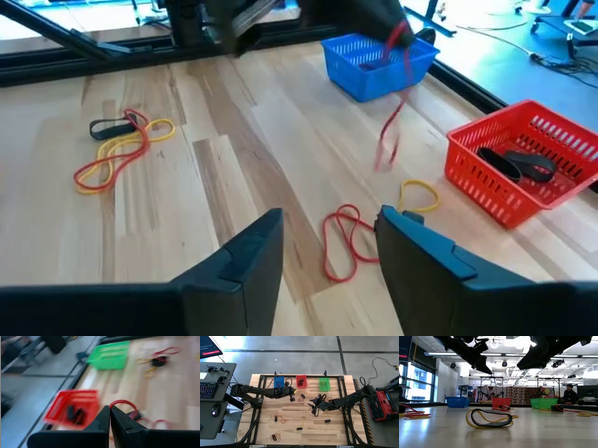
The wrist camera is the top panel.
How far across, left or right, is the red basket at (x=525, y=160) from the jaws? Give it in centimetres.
Right 24.2 centimetres.
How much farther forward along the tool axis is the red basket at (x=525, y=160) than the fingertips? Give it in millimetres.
231 millimetres.
